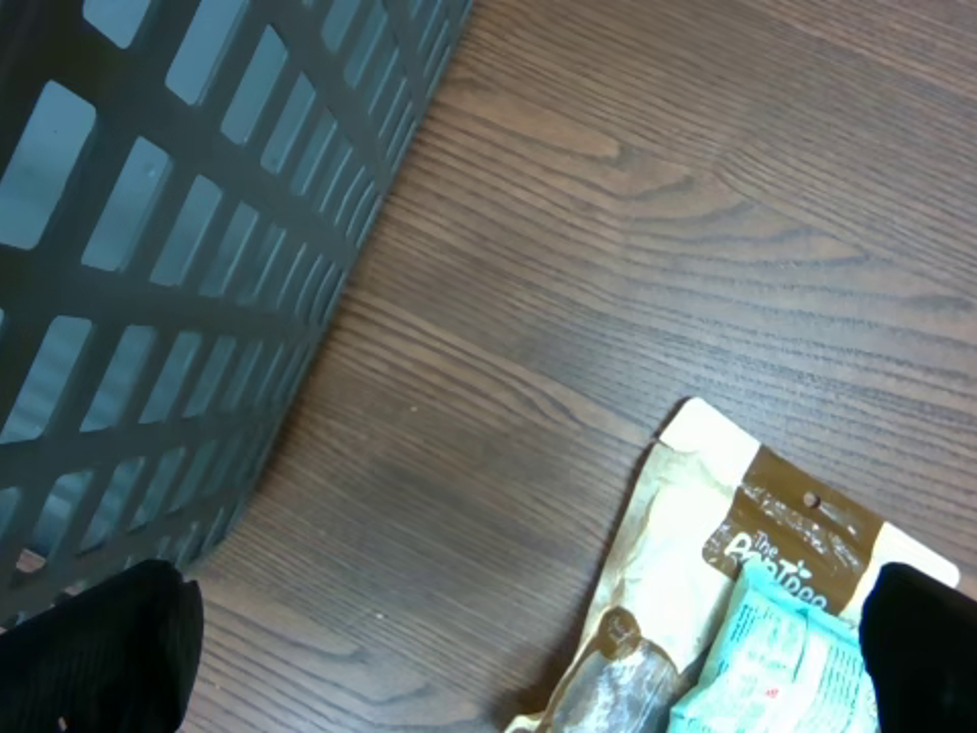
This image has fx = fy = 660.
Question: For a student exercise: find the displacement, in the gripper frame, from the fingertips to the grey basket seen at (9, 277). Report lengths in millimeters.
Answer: left: 85 millimeters, up: 37 millimeters, forward: 37 millimeters

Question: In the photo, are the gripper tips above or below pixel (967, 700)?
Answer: above

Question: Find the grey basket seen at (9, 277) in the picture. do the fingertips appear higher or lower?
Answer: lower

